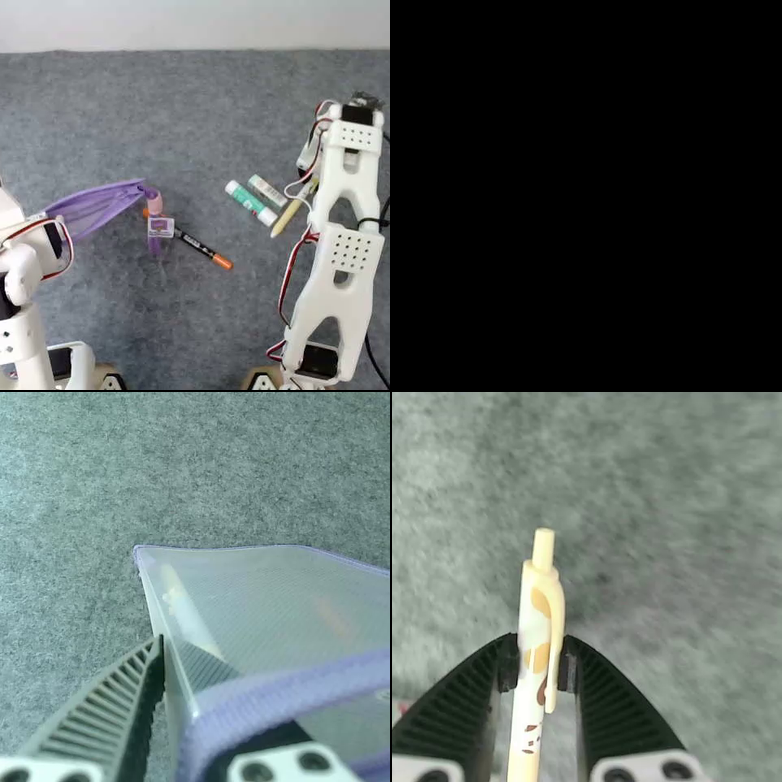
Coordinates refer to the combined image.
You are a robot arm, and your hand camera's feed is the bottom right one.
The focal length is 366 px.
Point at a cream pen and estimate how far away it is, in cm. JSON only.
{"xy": [538, 628], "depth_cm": 11.5}
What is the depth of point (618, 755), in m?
0.08
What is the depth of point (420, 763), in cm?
7.2
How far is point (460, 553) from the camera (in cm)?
12.1
